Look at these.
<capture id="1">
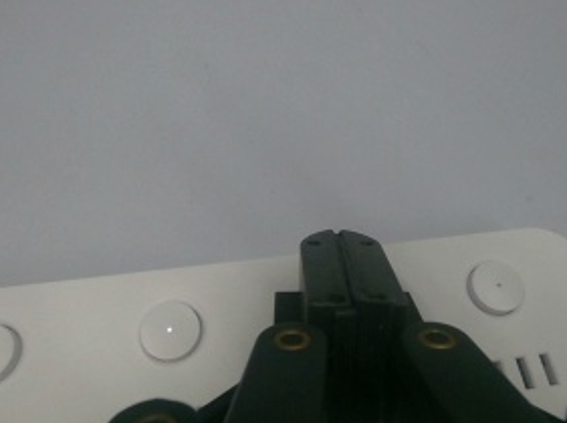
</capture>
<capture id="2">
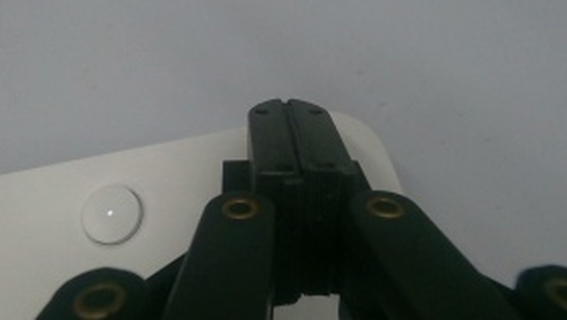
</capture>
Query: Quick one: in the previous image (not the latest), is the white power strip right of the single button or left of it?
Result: left
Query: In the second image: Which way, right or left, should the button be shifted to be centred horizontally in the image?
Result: right
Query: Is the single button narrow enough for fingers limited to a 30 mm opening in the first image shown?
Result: yes
